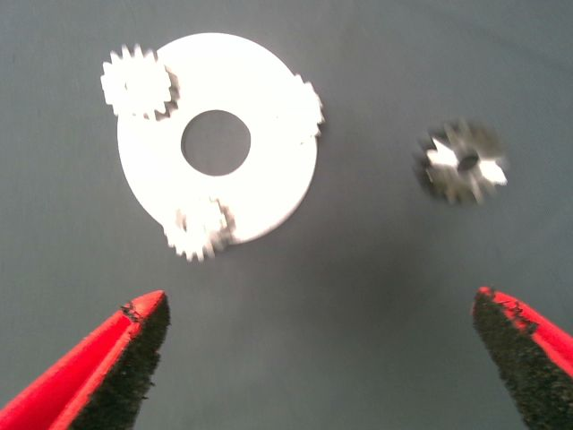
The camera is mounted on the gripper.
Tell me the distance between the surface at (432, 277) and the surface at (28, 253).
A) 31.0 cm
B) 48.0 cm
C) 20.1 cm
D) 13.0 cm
A)
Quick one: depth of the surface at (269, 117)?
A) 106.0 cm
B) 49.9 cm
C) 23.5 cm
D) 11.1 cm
C)
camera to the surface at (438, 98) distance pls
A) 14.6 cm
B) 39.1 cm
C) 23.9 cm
C)
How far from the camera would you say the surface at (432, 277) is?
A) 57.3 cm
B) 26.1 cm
B)
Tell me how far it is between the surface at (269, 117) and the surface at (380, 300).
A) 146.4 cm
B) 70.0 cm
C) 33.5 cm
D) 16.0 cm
D)
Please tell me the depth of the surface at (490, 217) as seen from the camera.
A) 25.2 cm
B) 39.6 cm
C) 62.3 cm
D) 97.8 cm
A)
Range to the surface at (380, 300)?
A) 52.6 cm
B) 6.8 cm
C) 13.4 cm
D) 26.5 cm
D)
